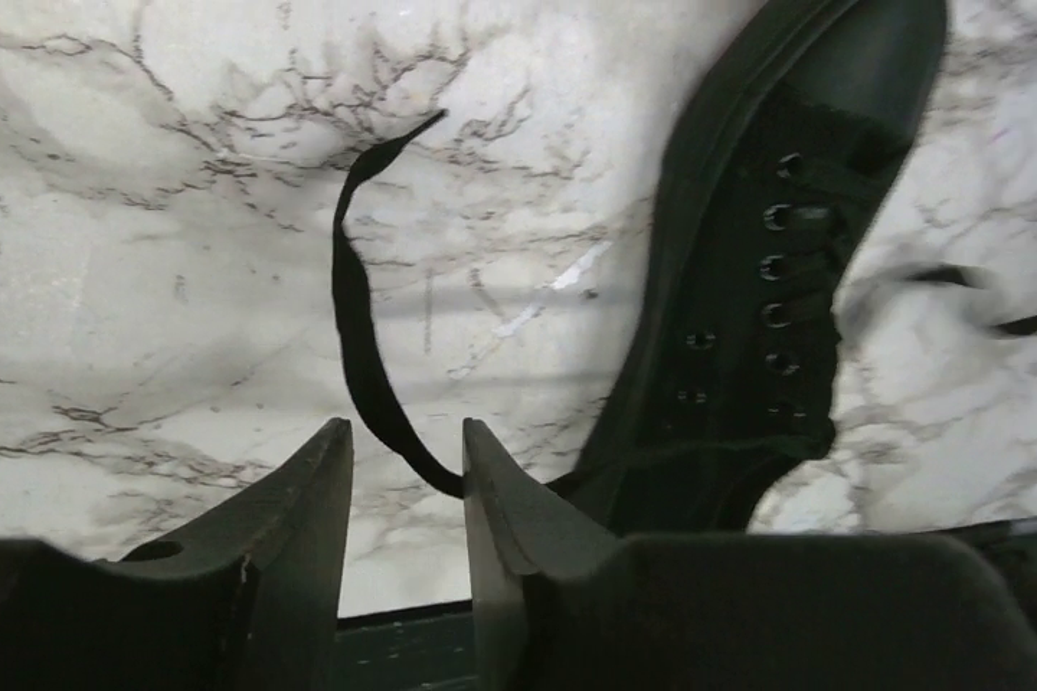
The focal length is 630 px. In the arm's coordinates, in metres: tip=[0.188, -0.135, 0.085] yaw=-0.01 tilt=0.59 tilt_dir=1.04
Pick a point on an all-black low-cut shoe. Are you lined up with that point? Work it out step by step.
All-black low-cut shoe: at (797, 125)
Spot straight below the gripper: (343, 330)
Offset right in the image ~ 0.138 m
Offset up in the image ~ 0.068 m
Image right, in the arm's axes = (cos(yaw), sin(yaw)) = (cos(-0.01), sin(-0.01)) = (1.000, -0.010)
Image up, in the arm's axes = (-sin(yaw), cos(yaw)) = (0.010, 1.000)
Move = offset right * image right + offset up * image up = 0.138 * (1.000, -0.010) + 0.068 * (0.010, 1.000) = (0.139, 0.067) m
Goal = tip + move = (0.188, -0.135) + (0.139, 0.067) = (0.327, -0.068) m
Length of the move = sqrt(0.139**2 + 0.067**2) = 0.154 m
Lined up (within 0.02 m)? 0.154 >= 0.02, so no
